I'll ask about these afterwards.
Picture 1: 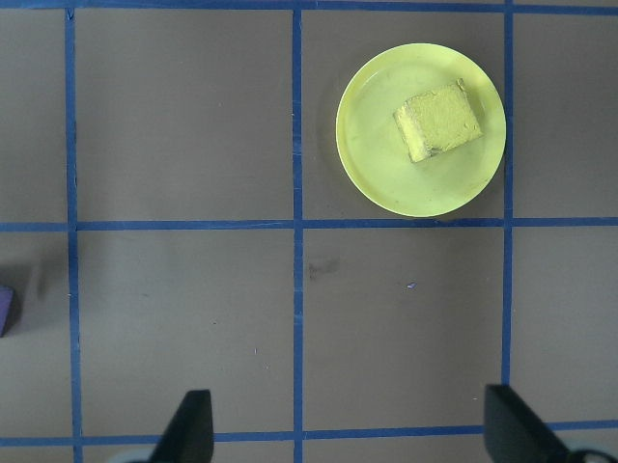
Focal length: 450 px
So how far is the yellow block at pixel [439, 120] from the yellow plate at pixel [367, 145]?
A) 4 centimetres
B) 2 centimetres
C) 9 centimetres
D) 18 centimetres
C
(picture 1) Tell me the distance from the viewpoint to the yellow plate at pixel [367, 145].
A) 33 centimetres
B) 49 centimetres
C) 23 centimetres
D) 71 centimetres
B
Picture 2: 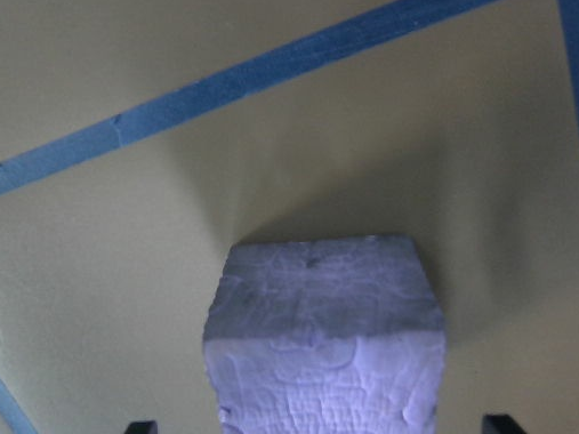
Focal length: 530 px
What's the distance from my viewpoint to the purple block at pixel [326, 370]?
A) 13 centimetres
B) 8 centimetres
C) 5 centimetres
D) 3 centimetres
A
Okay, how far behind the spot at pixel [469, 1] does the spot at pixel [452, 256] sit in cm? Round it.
3 centimetres.
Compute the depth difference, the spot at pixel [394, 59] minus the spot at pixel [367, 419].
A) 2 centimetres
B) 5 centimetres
A
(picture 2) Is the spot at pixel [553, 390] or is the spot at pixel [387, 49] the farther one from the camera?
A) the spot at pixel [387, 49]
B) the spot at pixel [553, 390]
B
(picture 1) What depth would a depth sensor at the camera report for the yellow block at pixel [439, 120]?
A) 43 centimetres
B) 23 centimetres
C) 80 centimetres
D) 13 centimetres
A
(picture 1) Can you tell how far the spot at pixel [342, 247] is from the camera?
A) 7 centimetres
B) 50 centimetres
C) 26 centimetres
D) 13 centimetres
B
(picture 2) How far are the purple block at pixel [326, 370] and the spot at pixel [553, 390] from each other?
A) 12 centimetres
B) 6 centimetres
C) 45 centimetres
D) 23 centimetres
A
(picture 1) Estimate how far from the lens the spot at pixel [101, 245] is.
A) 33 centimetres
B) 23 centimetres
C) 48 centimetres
C
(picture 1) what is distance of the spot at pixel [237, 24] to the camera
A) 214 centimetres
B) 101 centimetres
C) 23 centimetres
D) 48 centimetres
D
